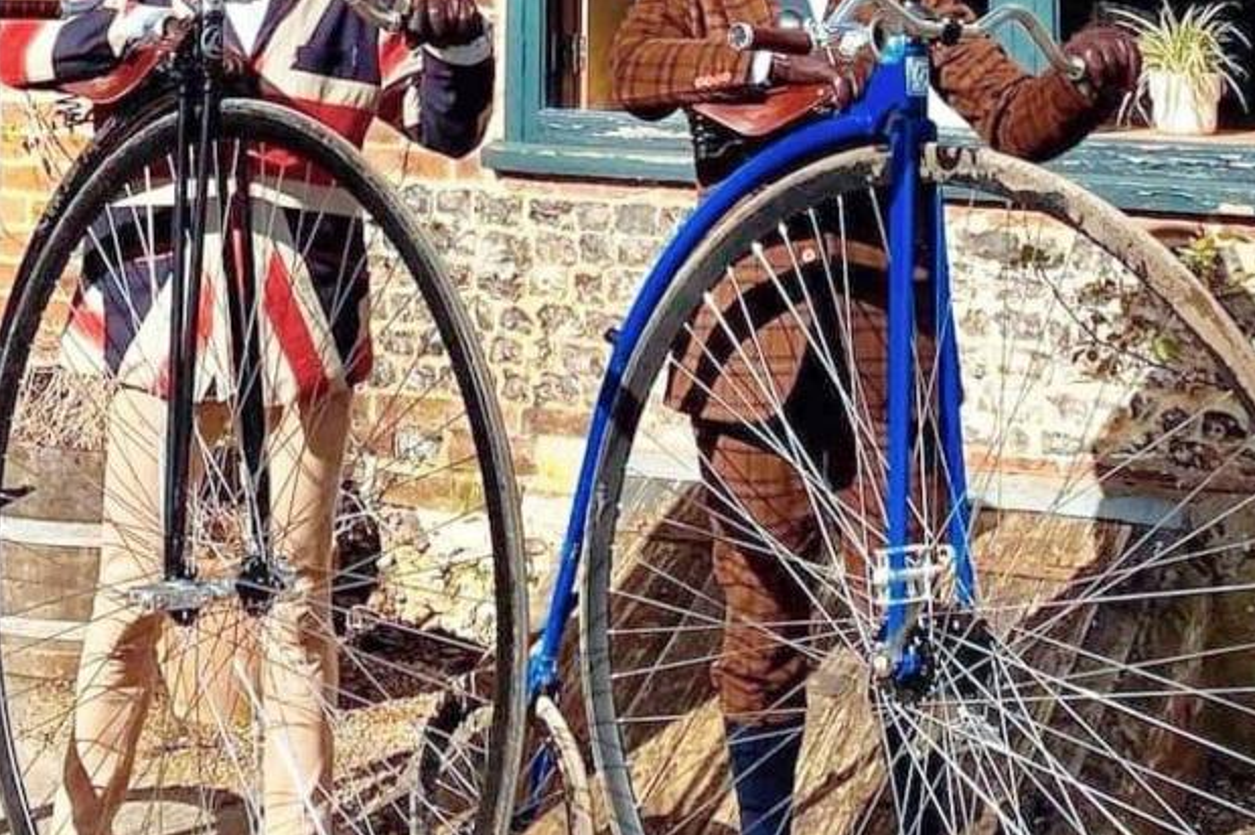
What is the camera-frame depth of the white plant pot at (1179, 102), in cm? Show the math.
Edge pixels: (1143, 89), (1224, 89)
True size across the view ≈ 19.7 cm
Size in pixels = 1224 - 1143 = 81 px
Focal length ≈ 1730 px
Depth = focal length * true size / size in pixels = 1730 * 19.7 / 81 = 420.8 cm
